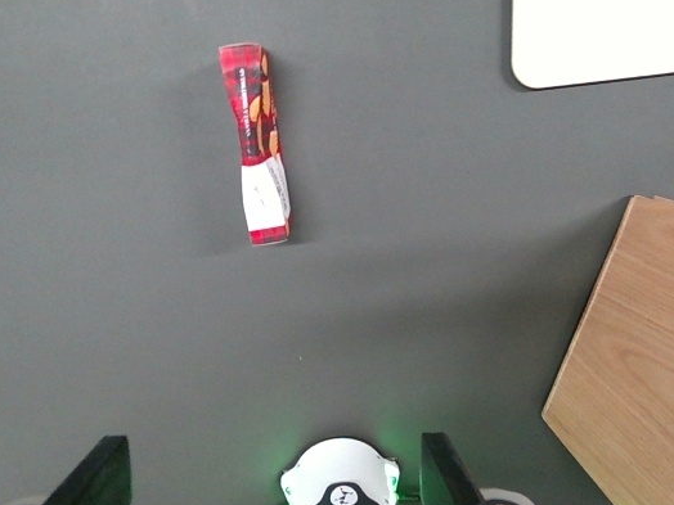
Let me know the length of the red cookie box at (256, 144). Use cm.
~22.3 centimetres
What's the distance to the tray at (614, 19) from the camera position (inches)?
~22.9 inches
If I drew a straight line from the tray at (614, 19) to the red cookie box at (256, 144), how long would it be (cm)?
~44.5 centimetres
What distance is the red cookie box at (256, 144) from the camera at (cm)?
~54.4 centimetres
